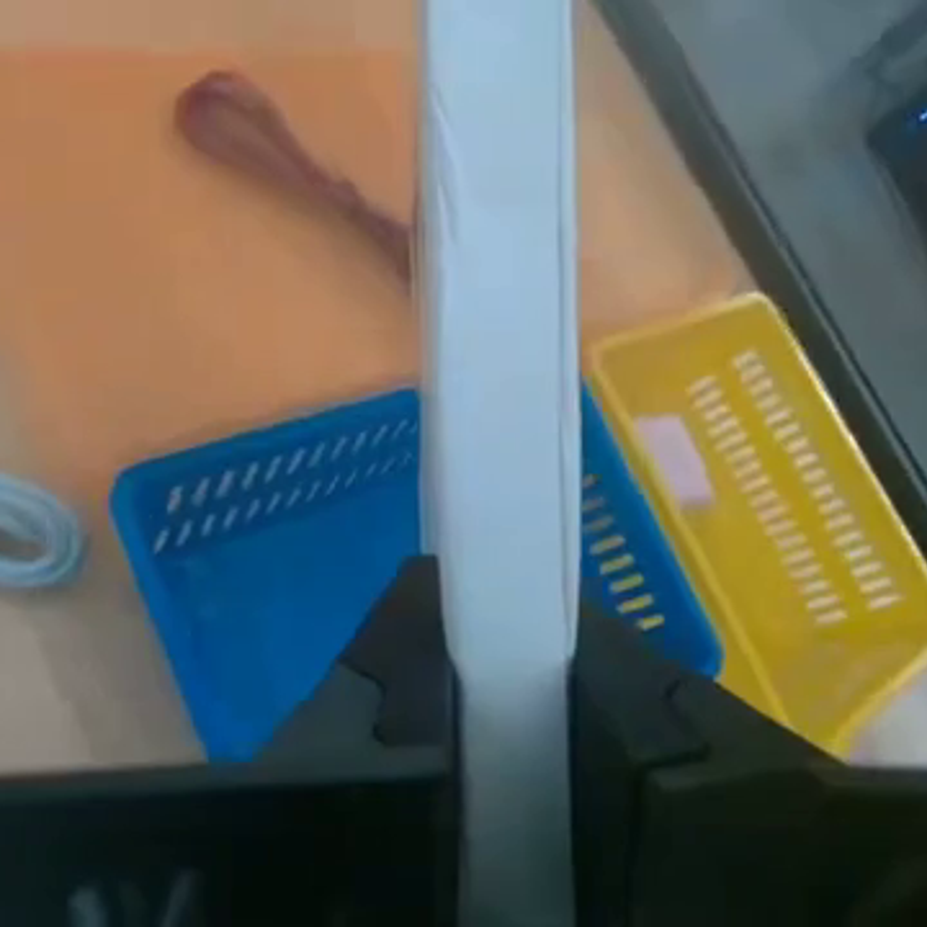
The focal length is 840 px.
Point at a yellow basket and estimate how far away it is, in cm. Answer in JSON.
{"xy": [835, 621], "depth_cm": 34.1}
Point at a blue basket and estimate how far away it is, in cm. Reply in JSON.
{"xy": [269, 518], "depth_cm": 25.8}
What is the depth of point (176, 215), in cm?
29.2
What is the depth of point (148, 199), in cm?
28.9
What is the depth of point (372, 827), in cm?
3.5
